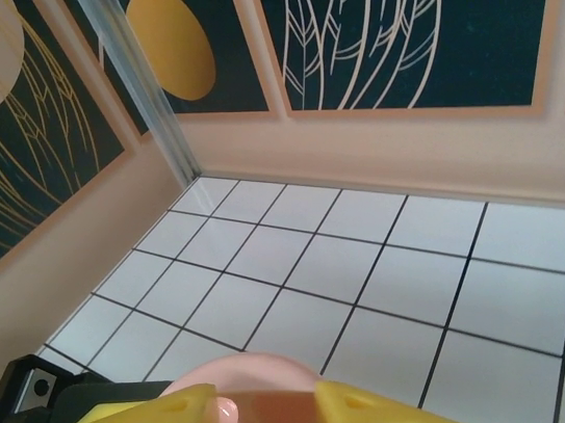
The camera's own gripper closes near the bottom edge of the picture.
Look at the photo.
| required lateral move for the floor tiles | Right. |
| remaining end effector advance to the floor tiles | 35.4 cm. |
